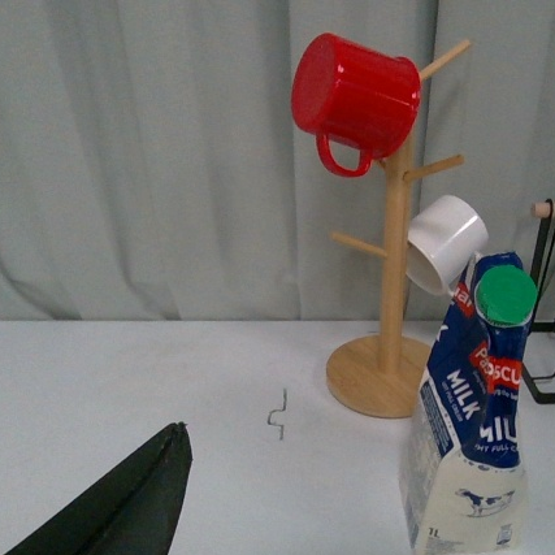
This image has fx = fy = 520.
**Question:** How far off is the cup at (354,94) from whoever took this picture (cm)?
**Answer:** Approximately 33.5cm

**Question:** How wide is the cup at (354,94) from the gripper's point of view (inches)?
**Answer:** Approximately 3.4in

